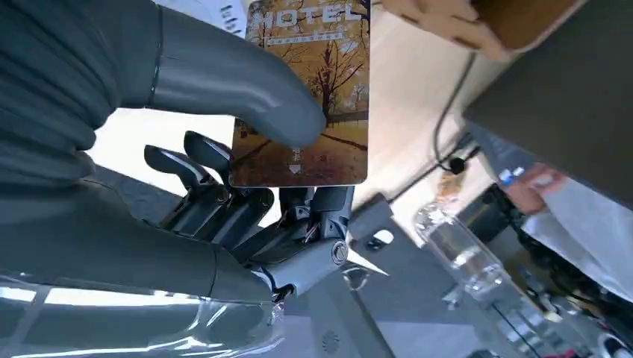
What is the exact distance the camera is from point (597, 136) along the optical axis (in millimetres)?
272

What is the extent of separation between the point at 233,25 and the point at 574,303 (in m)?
2.17

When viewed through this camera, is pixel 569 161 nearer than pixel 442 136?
Yes

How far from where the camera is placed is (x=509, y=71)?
15.16 inches

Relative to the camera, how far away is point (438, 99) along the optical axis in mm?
389

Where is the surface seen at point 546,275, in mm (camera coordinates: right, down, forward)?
(1317, 542, 1838)

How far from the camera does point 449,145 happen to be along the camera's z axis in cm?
45.2

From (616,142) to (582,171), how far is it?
0.03 m

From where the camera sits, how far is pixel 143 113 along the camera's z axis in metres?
0.24

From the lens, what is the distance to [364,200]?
450 millimetres

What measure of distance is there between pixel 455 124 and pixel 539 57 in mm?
116

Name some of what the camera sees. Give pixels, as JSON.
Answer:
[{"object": "card", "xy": [342, 93]}]

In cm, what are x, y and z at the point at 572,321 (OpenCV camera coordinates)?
(128.7, 70.5, 161.2)

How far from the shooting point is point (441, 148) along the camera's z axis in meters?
0.45

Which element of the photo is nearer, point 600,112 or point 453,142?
point 600,112

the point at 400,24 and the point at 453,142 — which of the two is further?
the point at 453,142

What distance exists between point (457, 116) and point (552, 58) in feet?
0.38

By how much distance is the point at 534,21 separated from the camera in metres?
0.19
